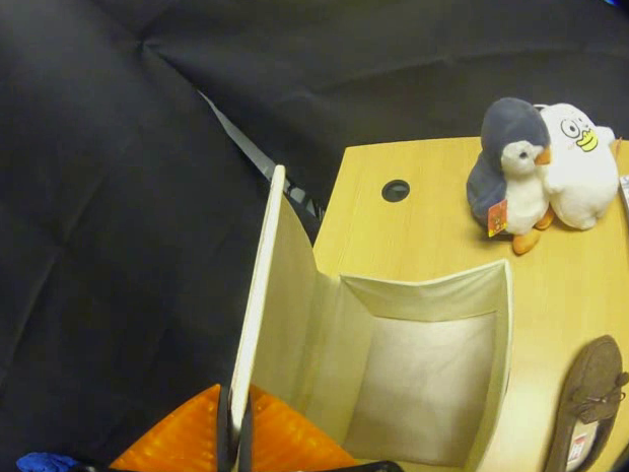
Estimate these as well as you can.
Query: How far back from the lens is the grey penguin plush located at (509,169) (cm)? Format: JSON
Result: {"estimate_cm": 36.4}
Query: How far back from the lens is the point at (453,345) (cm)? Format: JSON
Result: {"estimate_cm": 40.5}
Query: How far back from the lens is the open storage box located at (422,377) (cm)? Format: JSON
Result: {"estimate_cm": 39.9}
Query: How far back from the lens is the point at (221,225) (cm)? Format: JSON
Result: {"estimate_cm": 85.9}
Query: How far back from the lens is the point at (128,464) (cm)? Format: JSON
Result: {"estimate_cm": 6.2}
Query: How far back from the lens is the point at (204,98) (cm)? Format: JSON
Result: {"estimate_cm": 79.5}
